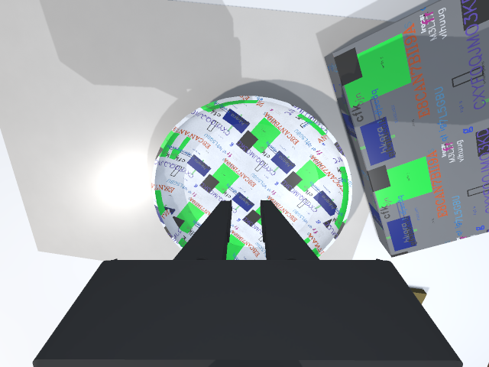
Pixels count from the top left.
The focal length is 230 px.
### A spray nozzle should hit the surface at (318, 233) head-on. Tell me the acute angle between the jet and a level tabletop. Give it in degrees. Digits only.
46

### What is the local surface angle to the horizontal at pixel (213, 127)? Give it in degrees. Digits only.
36

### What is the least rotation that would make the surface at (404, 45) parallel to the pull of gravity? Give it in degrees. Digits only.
90

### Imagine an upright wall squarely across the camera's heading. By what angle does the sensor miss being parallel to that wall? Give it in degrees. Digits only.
67

